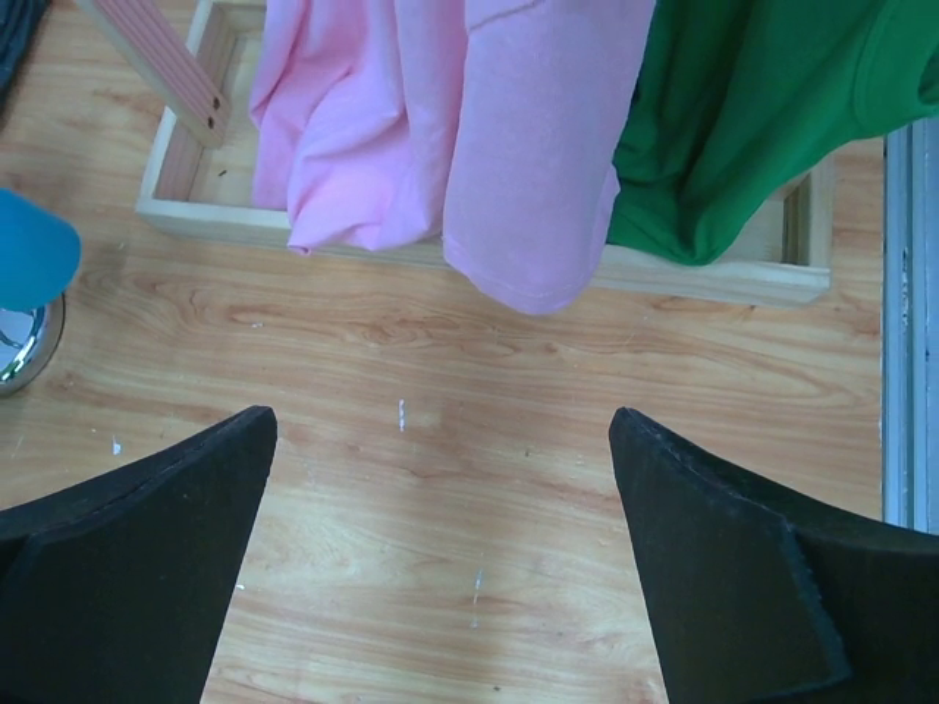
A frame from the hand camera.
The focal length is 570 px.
[request] The pink shirt seen at x=413, y=118 sits on which side of the fingers, left or right?
[reply] left
[request] In which direction and by how much should the end effector translate sideways to align with the green shirt seen at x=751, y=87?
[reply] 162 mm right
[request] Along the approach direction, how far must the gripper still advance to reach the pink shirt seen at x=413, y=118?
[reply] approximately 198 mm
[request] What's the approach-axis offset to the green shirt seen at x=751, y=87 from the fingertips?
[reply] approximately 226 mm
